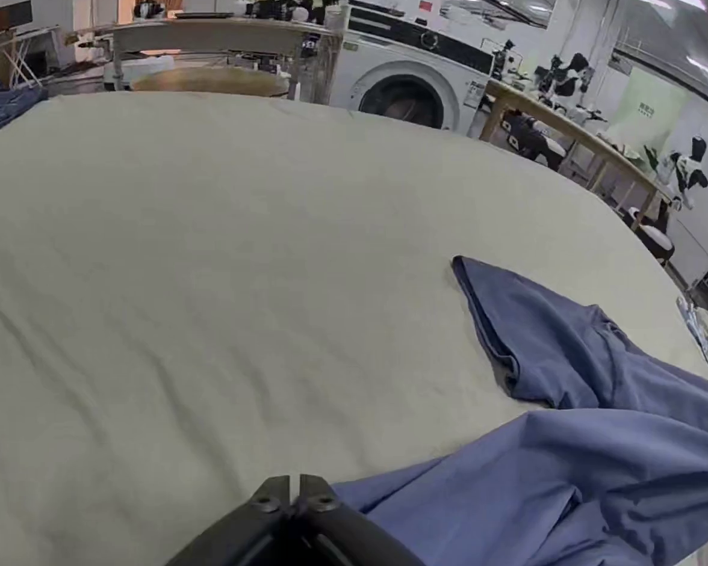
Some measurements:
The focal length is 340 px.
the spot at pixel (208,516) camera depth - 5.1 inches
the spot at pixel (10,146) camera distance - 13.1 inches
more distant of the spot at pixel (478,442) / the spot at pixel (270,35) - the spot at pixel (270,35)
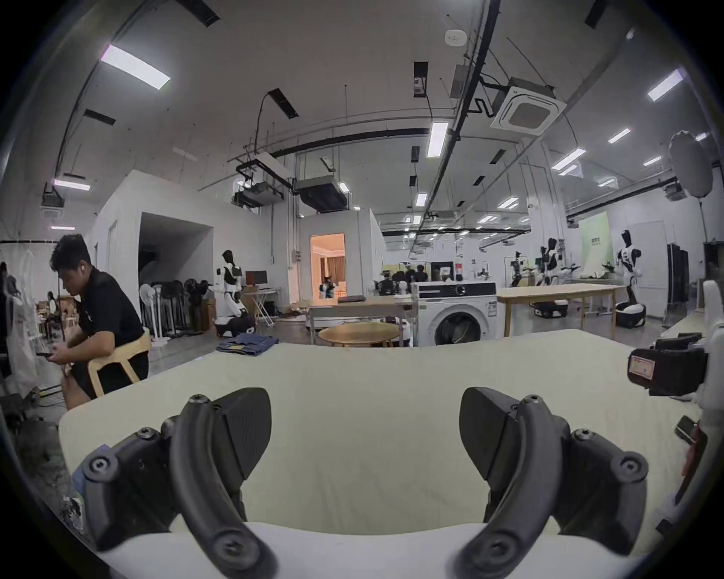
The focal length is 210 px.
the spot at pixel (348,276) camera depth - 254.6 inches
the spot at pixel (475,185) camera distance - 316.2 inches
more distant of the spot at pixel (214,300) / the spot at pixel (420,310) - the spot at pixel (214,300)
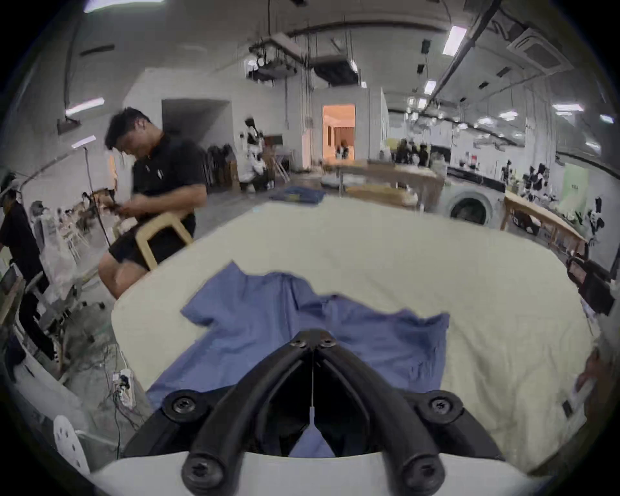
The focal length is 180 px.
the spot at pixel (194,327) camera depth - 11.1 inches
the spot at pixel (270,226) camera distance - 26.1 inches
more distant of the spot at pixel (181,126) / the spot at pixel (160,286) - the spot at pixel (181,126)
